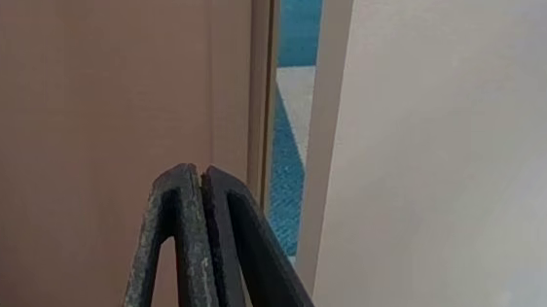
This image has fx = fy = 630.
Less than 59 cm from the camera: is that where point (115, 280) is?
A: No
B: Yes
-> A
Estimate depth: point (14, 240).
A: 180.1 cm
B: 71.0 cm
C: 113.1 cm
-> B
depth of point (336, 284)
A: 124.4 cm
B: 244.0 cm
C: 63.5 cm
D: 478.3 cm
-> C
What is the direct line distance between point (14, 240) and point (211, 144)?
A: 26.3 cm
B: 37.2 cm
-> A
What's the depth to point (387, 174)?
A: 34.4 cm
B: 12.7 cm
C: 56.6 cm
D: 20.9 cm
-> C
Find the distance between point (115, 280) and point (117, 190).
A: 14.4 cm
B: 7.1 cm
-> A
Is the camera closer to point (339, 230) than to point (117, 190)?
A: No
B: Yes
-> B
